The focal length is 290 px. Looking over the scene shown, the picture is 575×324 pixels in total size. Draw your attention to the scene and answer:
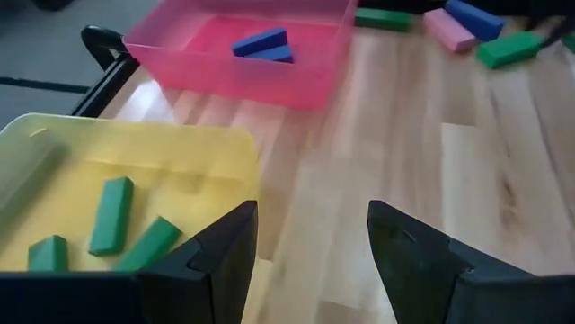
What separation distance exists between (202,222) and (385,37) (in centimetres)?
33.0

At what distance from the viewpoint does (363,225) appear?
0.248 m

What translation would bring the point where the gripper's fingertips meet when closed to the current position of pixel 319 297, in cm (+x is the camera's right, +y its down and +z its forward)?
(1.3, 8.2, 11.1)

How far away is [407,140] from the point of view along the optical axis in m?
0.290

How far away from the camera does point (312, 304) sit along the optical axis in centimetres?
21.9

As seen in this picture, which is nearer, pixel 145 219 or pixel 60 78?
pixel 145 219

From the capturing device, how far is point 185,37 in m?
0.433

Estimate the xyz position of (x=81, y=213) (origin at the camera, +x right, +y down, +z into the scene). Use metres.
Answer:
(-0.210, 0.049, 0.291)

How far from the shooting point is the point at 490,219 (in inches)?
9.28

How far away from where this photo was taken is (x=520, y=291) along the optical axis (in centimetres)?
4.5

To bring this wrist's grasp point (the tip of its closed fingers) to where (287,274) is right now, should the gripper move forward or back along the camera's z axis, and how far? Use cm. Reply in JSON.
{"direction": "forward", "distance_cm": 12.4}

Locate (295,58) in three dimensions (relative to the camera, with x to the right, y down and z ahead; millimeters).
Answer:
(7, -143, 390)

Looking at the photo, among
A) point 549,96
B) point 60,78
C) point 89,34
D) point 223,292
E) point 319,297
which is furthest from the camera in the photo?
point 60,78

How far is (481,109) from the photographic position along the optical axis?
0.300m

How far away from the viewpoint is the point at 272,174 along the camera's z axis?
0.291 meters

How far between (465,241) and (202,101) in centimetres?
31.6

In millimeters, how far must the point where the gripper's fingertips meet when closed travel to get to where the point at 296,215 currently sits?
154

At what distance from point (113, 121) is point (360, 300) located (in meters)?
0.260

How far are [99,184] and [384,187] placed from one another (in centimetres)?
29.4

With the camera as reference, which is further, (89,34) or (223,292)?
(89,34)

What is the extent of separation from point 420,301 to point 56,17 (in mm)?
3701

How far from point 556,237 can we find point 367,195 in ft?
0.470

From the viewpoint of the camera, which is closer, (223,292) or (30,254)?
(223,292)

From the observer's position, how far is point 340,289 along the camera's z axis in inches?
8.74

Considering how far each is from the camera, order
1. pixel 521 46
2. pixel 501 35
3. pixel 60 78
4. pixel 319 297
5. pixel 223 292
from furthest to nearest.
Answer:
1. pixel 60 78
2. pixel 501 35
3. pixel 521 46
4. pixel 319 297
5. pixel 223 292

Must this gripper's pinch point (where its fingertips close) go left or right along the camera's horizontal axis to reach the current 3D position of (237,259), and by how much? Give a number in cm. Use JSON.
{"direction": "left", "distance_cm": 2.4}

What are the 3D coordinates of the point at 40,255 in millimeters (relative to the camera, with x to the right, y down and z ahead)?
(-216, 78, 250)
